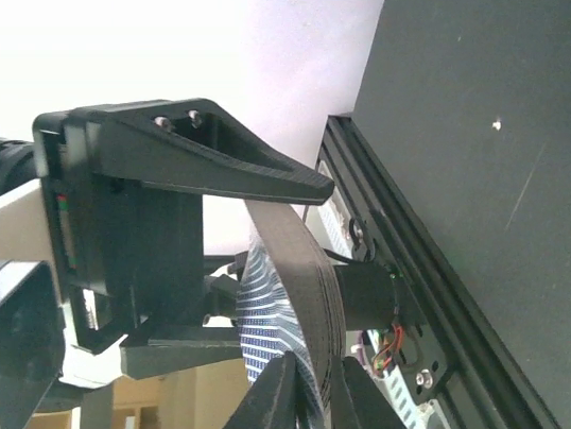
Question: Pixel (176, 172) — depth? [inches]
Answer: 5.3 in

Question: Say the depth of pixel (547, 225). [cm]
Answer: 23.8 cm

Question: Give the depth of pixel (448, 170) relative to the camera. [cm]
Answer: 33.5 cm

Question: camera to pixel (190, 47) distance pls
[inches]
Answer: 21.0 in

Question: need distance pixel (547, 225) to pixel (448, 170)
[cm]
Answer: 10.8 cm

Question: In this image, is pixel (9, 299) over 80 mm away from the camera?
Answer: yes

